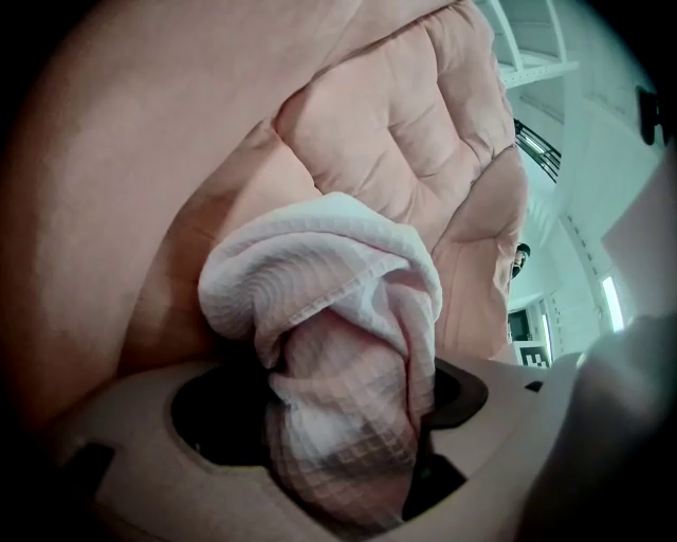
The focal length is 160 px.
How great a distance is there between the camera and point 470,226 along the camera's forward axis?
0.936ft

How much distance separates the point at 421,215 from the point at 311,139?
0.218m

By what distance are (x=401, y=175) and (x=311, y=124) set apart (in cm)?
15.8

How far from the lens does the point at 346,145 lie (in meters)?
0.143

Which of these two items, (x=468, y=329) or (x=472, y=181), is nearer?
(x=468, y=329)

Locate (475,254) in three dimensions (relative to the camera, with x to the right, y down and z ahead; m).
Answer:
(0.291, -0.029, 0.278)

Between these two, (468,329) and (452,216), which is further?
(452,216)

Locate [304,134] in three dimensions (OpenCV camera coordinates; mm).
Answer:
(-31, -121, 118)

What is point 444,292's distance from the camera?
0.900 ft

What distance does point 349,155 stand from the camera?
0.151 meters

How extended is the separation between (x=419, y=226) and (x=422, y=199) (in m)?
0.047

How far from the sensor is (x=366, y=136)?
0.486ft

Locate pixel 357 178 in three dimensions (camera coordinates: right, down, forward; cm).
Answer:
(2.2, -10.8, 17.6)

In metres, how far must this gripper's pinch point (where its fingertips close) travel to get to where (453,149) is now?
0.350

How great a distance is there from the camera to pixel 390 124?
16.0 cm

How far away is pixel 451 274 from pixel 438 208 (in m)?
0.135

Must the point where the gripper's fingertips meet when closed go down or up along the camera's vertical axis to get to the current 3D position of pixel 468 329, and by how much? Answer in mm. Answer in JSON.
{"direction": "down", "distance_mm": 55}

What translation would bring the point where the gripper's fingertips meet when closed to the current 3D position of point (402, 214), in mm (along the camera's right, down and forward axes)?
(96, -141, 133)

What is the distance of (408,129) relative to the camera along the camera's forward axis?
0.176 meters

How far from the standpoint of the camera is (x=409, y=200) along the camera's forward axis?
24.0 centimetres

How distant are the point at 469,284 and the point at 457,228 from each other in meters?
0.124

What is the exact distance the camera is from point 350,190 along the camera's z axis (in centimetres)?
18.5

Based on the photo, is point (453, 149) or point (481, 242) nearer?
point (453, 149)

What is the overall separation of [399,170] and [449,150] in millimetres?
122
